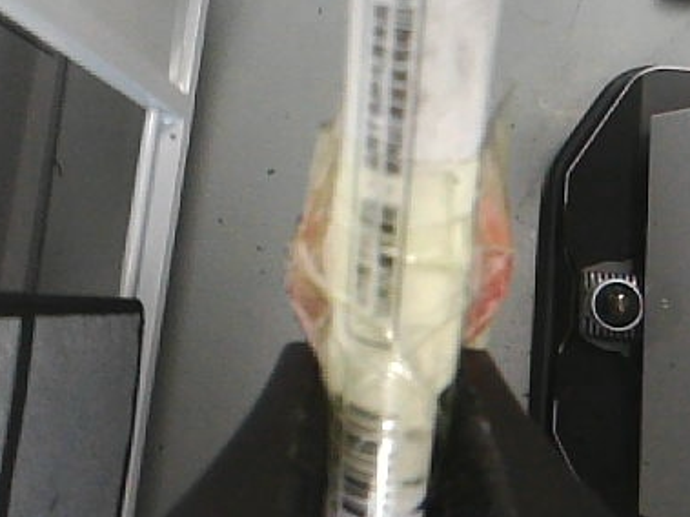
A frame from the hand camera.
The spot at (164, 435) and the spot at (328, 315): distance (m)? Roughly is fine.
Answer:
~1.00 meters.
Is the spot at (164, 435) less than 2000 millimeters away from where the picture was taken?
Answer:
Yes.
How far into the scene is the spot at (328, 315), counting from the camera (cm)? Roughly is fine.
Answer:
~10 centimeters.
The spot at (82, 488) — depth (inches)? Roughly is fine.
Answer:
~22 inches.
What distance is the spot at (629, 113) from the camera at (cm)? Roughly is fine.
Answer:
~90 centimeters.
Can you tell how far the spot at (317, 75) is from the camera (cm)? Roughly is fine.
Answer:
~107 centimeters.
